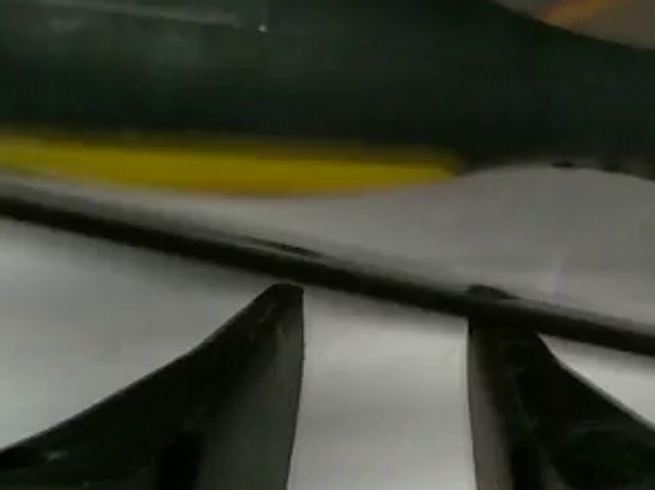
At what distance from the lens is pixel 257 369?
115 mm

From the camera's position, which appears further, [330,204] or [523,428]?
[330,204]

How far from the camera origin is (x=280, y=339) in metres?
0.133

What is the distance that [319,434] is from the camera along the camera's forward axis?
0.283 m

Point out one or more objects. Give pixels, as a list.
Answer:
- clear drawer (560, 256)
- smooth yellow-and-black screwdriver (324, 74)

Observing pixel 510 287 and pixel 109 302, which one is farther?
pixel 510 287

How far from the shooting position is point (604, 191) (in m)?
0.308

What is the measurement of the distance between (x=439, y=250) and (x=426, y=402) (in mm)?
52

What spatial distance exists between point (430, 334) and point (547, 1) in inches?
5.83

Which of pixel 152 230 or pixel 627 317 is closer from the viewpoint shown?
pixel 152 230

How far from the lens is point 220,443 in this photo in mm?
95

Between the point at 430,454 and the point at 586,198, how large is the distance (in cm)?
10.8

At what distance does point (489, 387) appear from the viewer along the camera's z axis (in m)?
0.107

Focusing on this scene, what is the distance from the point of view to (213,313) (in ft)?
0.899

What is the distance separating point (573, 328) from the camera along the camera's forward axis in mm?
306

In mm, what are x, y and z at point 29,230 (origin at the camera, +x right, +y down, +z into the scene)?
(-87, -4, 260)

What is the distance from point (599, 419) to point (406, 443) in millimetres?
211

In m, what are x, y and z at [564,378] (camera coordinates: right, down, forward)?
(0.028, 0.016, 0.100)
